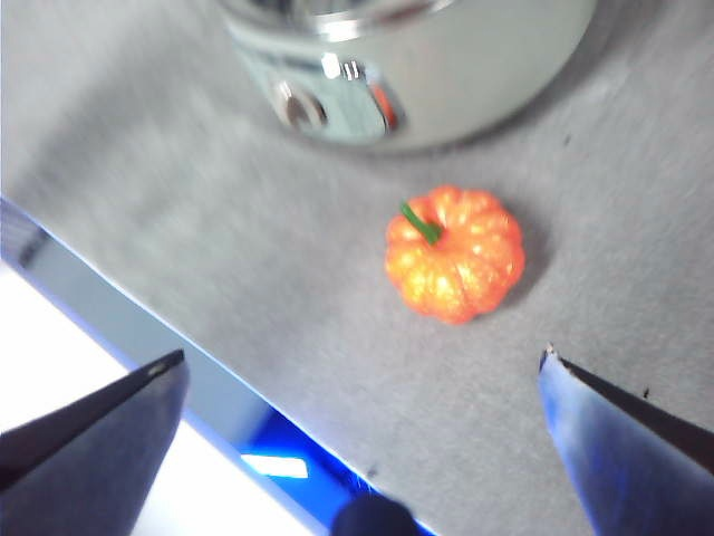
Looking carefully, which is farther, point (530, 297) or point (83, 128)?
point (83, 128)

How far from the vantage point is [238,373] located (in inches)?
14.15

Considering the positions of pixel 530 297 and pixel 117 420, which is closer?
pixel 117 420

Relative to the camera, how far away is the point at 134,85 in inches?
19.37

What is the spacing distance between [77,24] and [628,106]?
0.56 m

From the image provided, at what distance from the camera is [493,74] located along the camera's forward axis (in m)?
0.29

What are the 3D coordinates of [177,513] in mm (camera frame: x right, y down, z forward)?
(-19, 26, 52)

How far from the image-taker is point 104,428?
0.255 feet

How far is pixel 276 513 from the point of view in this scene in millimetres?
61

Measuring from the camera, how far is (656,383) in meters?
0.28

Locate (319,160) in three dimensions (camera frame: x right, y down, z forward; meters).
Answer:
(-0.036, -0.084, 0.396)

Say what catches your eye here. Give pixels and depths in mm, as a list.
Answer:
- pumpkin [456,252]: 294 mm
- pot [424,61]: 265 mm

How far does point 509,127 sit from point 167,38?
1.161 ft

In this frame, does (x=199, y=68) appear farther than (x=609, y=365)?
Yes

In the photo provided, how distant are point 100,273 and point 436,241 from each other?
297 mm

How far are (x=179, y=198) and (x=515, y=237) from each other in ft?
0.93

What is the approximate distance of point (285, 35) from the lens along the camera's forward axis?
10.44 inches

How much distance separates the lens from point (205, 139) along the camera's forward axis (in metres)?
0.44
